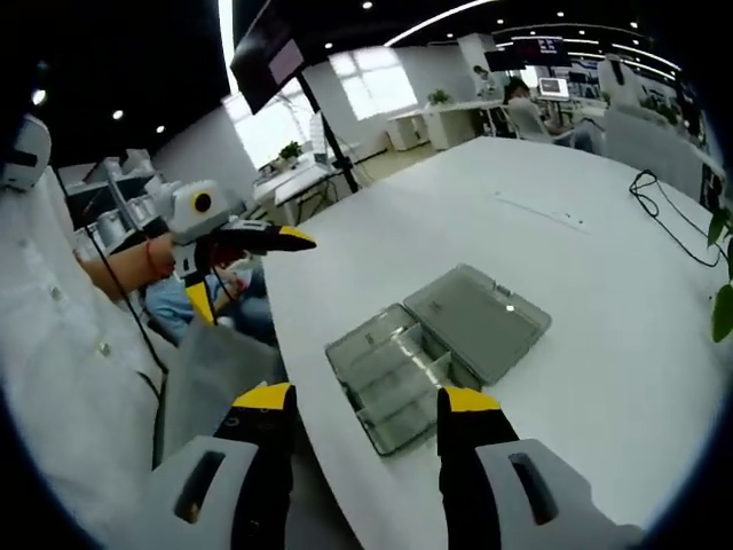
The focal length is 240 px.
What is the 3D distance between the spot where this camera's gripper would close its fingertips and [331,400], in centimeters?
19.4

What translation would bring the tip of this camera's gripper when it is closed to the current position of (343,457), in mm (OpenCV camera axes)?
(-32, 140, 96)

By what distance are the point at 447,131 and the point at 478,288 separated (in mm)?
3896

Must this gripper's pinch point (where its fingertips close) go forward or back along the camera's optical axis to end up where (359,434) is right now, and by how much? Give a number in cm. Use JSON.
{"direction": "forward", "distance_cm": 11.4}

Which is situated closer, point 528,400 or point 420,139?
point 528,400

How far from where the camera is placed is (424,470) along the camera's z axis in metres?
0.184

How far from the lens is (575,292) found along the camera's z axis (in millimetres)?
252

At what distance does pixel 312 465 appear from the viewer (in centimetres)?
22.8

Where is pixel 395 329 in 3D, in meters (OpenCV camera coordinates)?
(0.038, 0.065, 0.318)

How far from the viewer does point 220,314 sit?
93.8cm

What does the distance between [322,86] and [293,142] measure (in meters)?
2.220

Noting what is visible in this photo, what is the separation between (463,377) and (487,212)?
391 millimetres

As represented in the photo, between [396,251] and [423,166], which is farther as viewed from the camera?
[423,166]

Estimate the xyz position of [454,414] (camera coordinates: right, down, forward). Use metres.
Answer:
(0.034, 0.053, 0.081)

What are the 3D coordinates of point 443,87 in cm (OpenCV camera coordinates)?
(183.7, -463.0, 423.8)

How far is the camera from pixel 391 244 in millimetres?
515

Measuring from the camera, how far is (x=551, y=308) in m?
0.257

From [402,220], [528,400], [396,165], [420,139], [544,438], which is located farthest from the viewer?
[420,139]

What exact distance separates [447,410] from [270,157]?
508.2cm

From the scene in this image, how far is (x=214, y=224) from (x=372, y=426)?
0.998 ft

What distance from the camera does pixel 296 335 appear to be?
408 millimetres

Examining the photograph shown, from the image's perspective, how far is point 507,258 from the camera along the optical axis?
356 mm

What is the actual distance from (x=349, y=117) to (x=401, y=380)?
5.246m

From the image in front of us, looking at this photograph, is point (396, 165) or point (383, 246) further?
point (396, 165)

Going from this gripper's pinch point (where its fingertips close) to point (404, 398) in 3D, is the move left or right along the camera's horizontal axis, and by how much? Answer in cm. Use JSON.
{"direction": "right", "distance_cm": 3.9}

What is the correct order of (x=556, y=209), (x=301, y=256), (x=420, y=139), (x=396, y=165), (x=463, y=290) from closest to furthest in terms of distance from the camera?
1. (x=463, y=290)
2. (x=556, y=209)
3. (x=301, y=256)
4. (x=396, y=165)
5. (x=420, y=139)

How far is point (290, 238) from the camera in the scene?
27.3 cm
